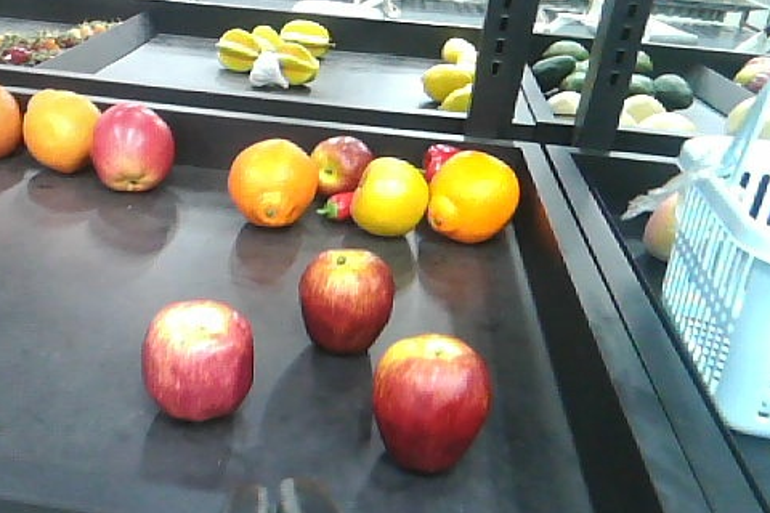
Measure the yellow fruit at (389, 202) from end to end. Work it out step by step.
Physical size ≈ 8.1 cm
Edges: (373, 234), (409, 164)
Size in pixels = sqrt((409 - 373)^2 + (234 - 164)^2) = 79 px
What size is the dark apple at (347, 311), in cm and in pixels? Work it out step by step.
Physical size ≈ 8.2 cm
Edges: (347, 249), (347, 353)
Size in pixels = 353 - 249 = 104 px
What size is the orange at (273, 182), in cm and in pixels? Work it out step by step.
Physical size ≈ 9.2 cm
Edges: (241, 151), (303, 212)
Size in pixels = sqrt((303 - 241)^2 + (212 - 151)^2) = 87 px
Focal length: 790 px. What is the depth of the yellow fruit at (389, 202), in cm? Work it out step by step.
Distance = focal length * physical size / size in pixels = 790 * 8.1 / 79 = 81.0 cm
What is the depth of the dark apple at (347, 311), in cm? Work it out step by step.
Distance = focal length * physical size / size in pixels = 790 * 8.2 / 104 = 62.3 cm
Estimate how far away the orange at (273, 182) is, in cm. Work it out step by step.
Distance = focal length * physical size / size in pixels = 790 * 9.2 / 87 = 83.5 cm
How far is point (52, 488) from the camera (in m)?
0.38
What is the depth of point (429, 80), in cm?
138.2
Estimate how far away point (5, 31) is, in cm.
170.5
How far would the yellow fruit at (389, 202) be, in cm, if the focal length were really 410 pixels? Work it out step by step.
Distance = focal length * physical size / size in pixels = 410 * 8.1 / 79 = 42.0 cm
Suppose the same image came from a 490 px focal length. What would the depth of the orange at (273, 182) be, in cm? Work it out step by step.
Distance = focal length * physical size / size in pixels = 490 * 9.2 / 87 = 51.8 cm
